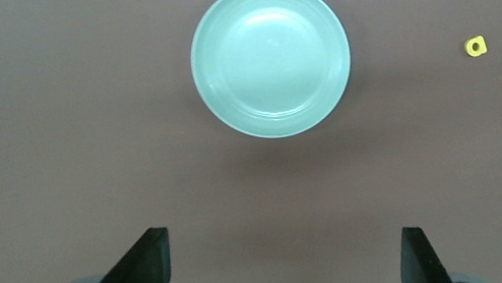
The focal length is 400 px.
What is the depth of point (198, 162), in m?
0.536
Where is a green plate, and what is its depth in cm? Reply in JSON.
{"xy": [270, 54], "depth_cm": 50.7}
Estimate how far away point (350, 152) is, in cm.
54.4
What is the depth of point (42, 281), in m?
0.558
